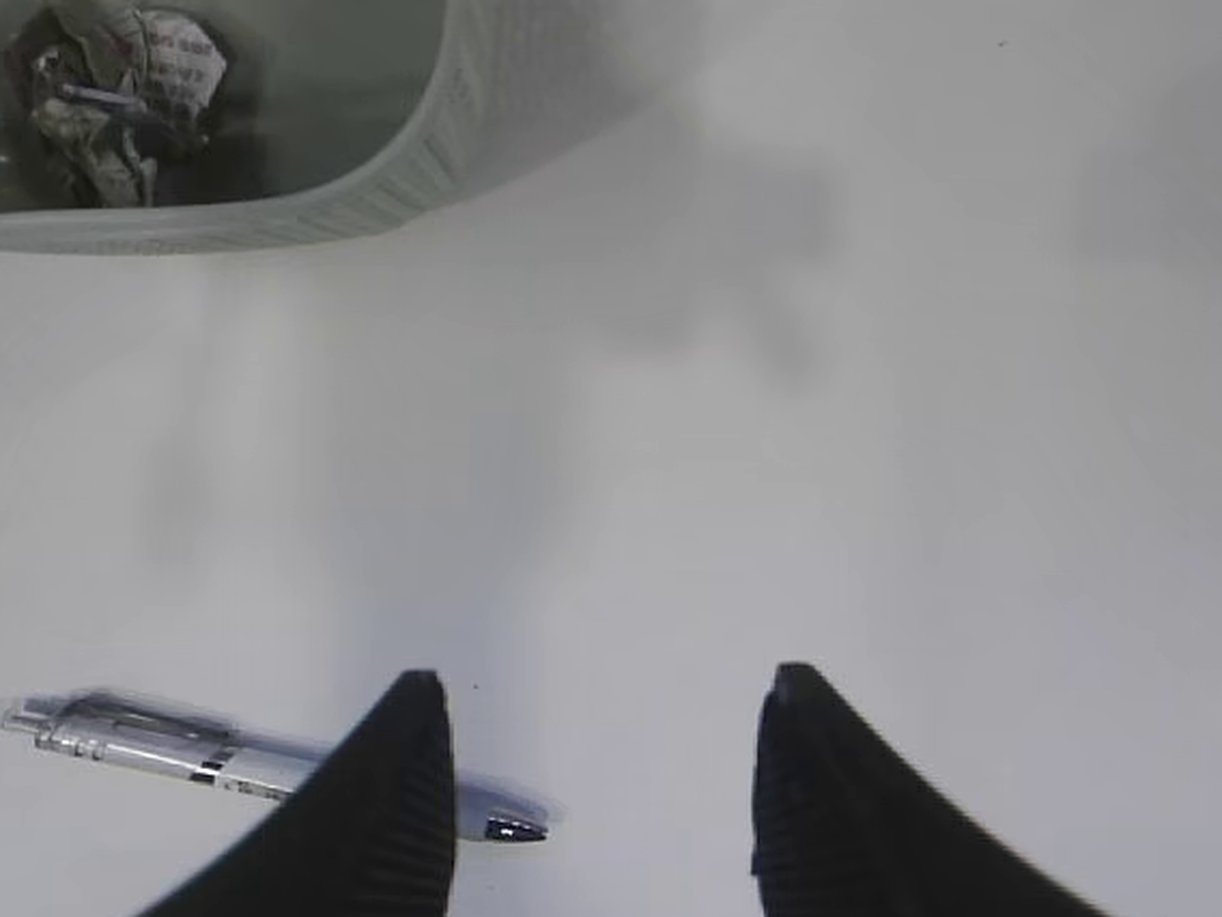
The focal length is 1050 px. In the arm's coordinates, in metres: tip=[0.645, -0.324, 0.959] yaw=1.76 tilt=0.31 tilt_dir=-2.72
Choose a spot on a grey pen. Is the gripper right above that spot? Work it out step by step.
Grey pen: at (117, 730)
Spot straight below the gripper: (633, 491)
Error right in the image ≈ -0.139 m
Error up in the image ≈ -0.063 m
Image right, in the arm's axes = (cos(yaw), sin(yaw)) = (cos(1.76), sin(1.76)) = (-0.188, 0.982)
Image up, in the arm's axes = (-sin(yaw), cos(yaw)) = (-0.982, -0.188)
Move = error right · image right + error up · image up = -0.139 · (-0.188, 0.982) + (-0.063) · (-0.982, -0.188) = (0.088, -0.125) m
Goal = tip + move = (0.645, -0.324) + (0.088, -0.125) = (0.733, -0.449) m
Distance to move = √(0.088² + (-0.125)²) = 0.153 m
Lined up (within 0.02 m)? 0.153 ≥ 0.02, so no
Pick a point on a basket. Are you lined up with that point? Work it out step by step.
Basket: at (403, 171)
Spot straight below the gripper: (633, 491)
Error right in the image ≈ -0.042 m
Error up in the image ≈ 0.073 m
Image right, in the arm's axes = (cos(yaw), sin(yaw)) = (cos(1.76), sin(1.76)) = (-0.188, 0.982)
Image up, in the arm's axes = (-sin(yaw), cos(yaw)) = (-0.982, -0.188)
Move = error right · image right + error up · image up = -0.042 · (-0.188, 0.982) + 0.073 · (-0.982, -0.188) = (-0.064, -0.055) m
Goal = tip + move = (0.645, -0.324) + (-0.064, -0.055) = (0.581, -0.379) m
Distance to move = √((-0.064)² + (-0.055)²) = 0.084 m
Lined up (within 0.02 m)? 0.084 ≥ 0.02, so no
